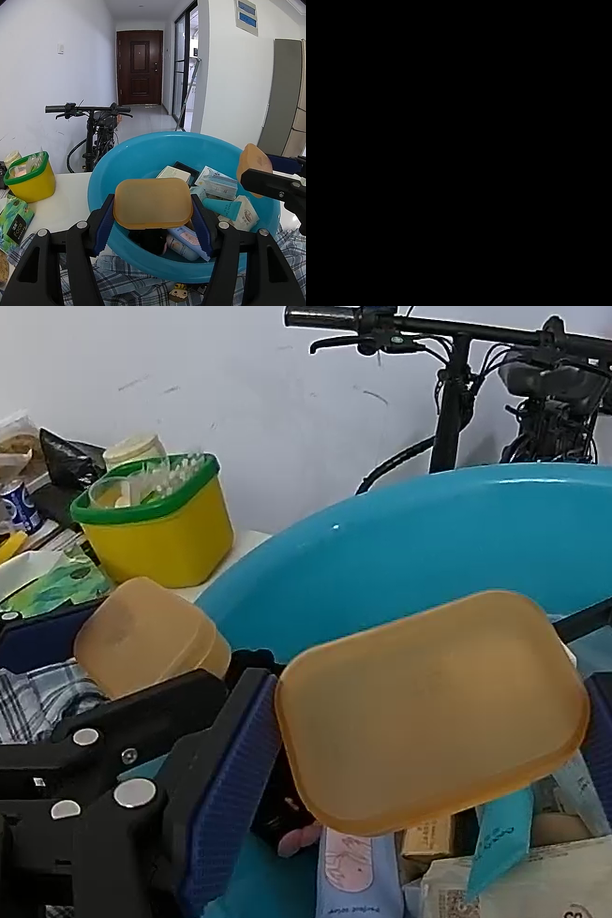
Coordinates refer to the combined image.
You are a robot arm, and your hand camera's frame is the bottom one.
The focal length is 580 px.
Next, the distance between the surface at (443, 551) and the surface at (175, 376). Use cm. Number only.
65
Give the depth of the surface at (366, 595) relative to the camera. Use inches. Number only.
14
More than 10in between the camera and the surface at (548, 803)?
no
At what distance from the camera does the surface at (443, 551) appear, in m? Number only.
0.36
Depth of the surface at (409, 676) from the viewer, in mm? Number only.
114
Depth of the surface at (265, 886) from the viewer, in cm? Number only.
23
